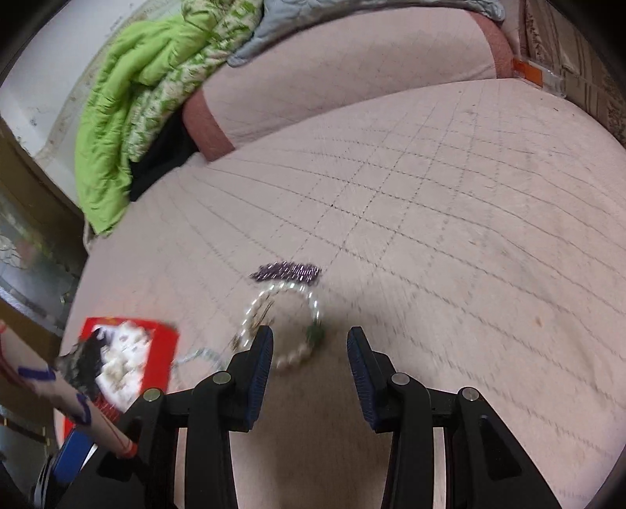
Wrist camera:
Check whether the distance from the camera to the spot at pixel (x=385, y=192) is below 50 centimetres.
yes
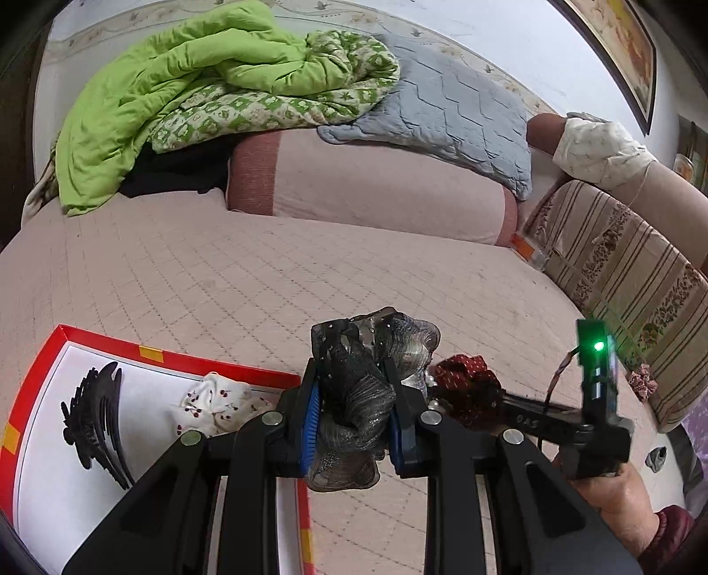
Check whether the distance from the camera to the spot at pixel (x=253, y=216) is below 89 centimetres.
yes
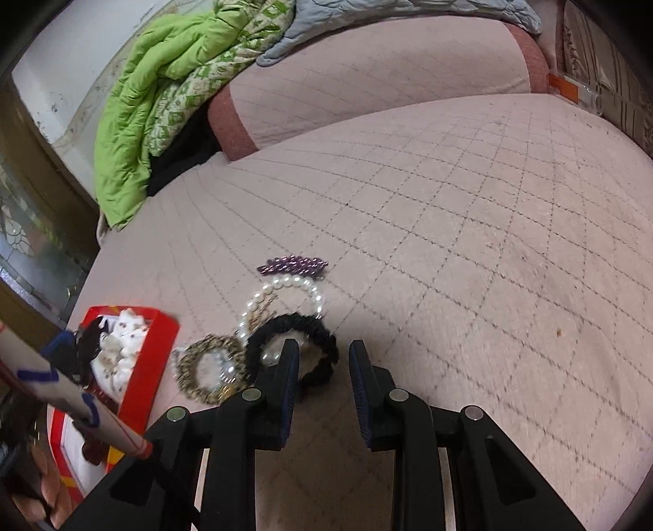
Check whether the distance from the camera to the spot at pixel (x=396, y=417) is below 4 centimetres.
no
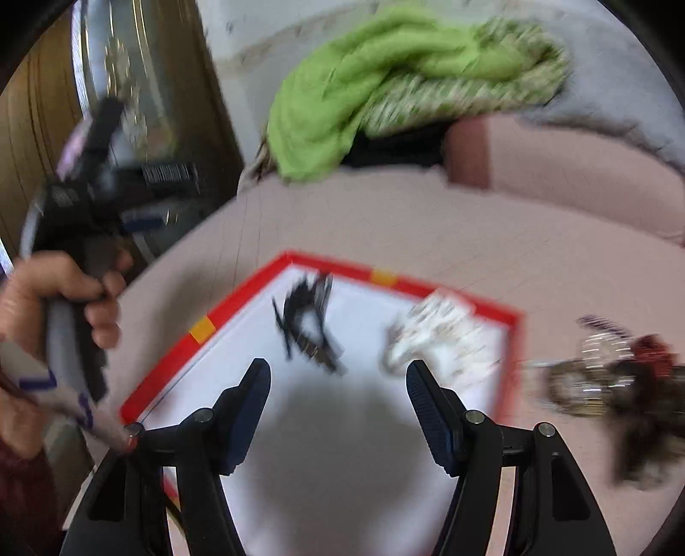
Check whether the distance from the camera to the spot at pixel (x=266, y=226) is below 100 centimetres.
yes
